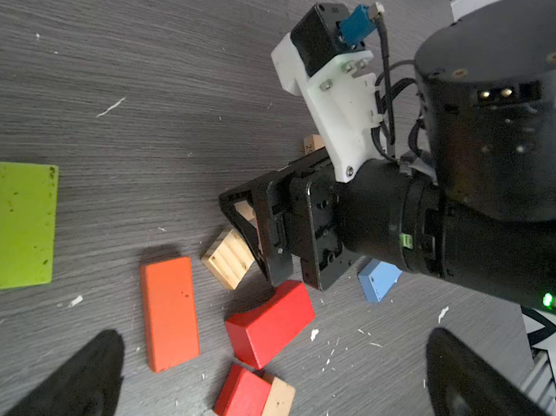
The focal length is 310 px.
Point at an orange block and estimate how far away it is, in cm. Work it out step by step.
Pixel: (167, 284)
Edges: (144, 316), (195, 312)
Size in the image = √((195 − 144)² + (316 − 312)²) = 51 px
Physical size ≈ 3.1 cm
Depth = focal length × physical size / size in the image = 310 × 3.1 / 51 = 18.8 cm
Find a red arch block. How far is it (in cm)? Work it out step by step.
Pixel: (264, 329)
Edges: (234, 350), (310, 302)
Size in the image = √((310 − 234)² + (350 − 302)²) = 90 px
Physical size ≈ 6.6 cm
Depth = focal length × physical size / size in the image = 310 × 6.6 / 90 = 22.7 cm
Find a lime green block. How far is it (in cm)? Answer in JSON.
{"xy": [21, 192], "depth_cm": 16.5}
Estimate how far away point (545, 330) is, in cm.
60.3
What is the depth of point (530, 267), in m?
0.12
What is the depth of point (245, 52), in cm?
29.8
